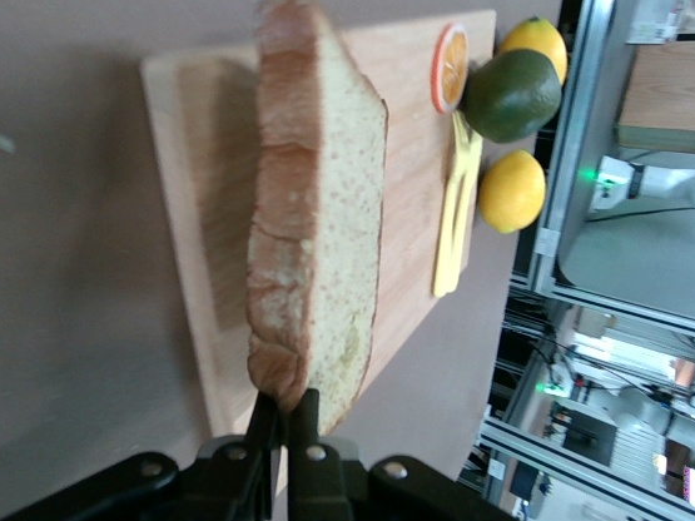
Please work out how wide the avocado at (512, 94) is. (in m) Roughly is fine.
approx. 0.07 metres
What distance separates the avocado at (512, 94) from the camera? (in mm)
approx. 330 millimetres
